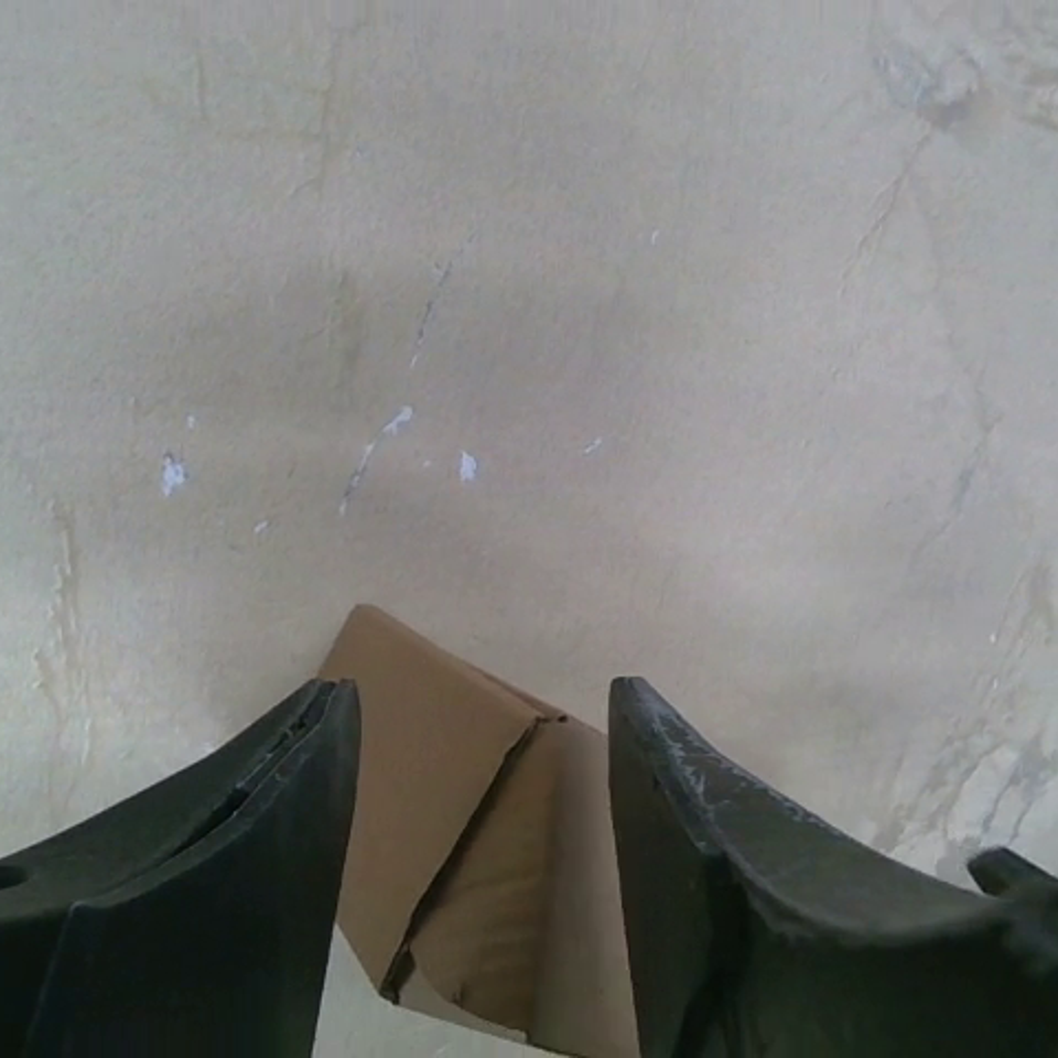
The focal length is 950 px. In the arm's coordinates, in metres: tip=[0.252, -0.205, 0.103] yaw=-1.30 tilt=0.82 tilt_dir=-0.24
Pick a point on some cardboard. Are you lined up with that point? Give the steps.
Cardboard: pixel (479, 887)
Where the gripper would land if lowered straight down: (319, 594)
Error right in the picture: about -0.002 m
Error up in the picture: about -0.030 m
Picture right, in the arm's axes = (cos(yaw), sin(yaw)) = (cos(-1.30), sin(-1.30)) = (0.267, -0.964)
Picture up, in the arm's axes = (-sin(yaw), cos(yaw)) = (0.964, 0.267)
Move = error right * picture right + error up * picture up = -0.002 * (0.267, -0.964) + (-0.030) * (0.964, 0.267) = (-0.029, -0.006) m
Goal = tip + move = (0.252, -0.205) + (-0.029, -0.006) = (0.223, -0.211) m
Distance to move = sqrt((-0.029)^2 + (-0.006)^2) = 0.030 m
Lined up (within 0.02 m)? 0.030 >= 0.02, so no
